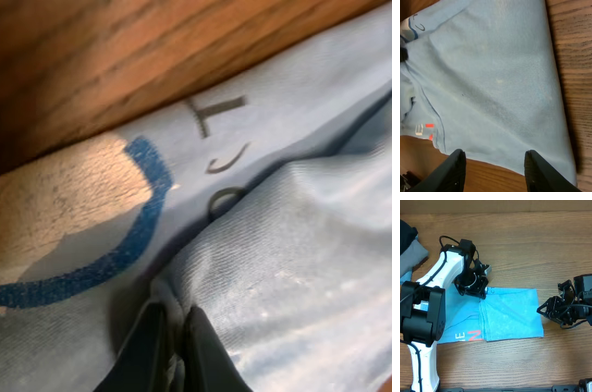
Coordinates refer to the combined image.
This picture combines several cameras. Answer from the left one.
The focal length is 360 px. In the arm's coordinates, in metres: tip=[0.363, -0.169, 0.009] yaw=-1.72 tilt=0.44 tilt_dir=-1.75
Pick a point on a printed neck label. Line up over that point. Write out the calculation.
Printed neck label: at (45, 229)
Spot straight below the gripper: (154, 289)
Error right in the image ≈ -0.027 m
Error up in the image ≈ 0.027 m
Image right, in the arm's axes = (cos(yaw), sin(yaw)) = (cos(-1.72), sin(-1.72)) = (-0.149, -0.989)
Image up, in the arm's axes = (-sin(yaw), cos(yaw)) = (0.989, -0.149)
Move = error right * image right + error up * image up = -0.027 * (-0.149, -0.989) + 0.027 * (0.989, -0.149) = (0.031, 0.023) m
Goal = tip + move = (0.363, -0.169) + (0.031, 0.023) = (0.394, -0.146) m
Distance to move = sqrt(0.031^2 + 0.023^2) = 0.039 m
Already lined up (within 0.02 m)? 0.039 >= 0.02, so no
